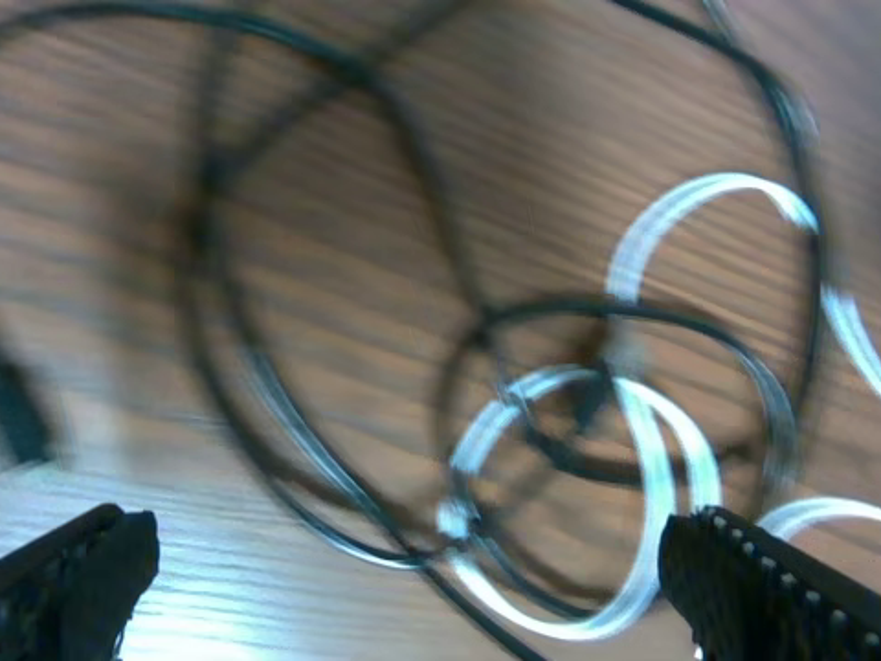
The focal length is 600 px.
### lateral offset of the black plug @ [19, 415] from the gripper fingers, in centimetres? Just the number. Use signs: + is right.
-9.4

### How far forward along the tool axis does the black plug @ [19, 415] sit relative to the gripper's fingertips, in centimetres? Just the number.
4.8

